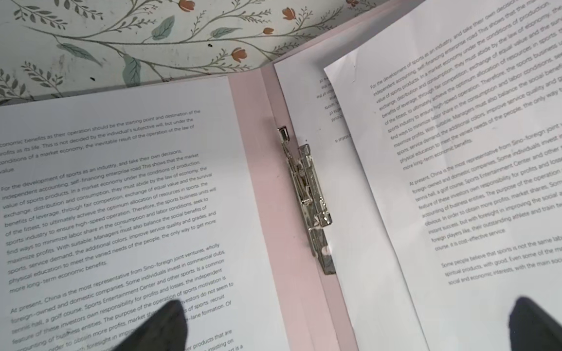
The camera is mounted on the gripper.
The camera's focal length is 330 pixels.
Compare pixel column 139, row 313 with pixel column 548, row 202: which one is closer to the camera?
It's pixel column 548, row 202.
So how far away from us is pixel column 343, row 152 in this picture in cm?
The depth is 30.6 centimetres.
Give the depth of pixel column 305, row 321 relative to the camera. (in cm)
The depth is 29.9 centimetres.
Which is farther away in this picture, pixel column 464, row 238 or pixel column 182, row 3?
Pixel column 182, row 3 sits farther back.
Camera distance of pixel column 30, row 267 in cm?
The depth is 29.9 centimetres.
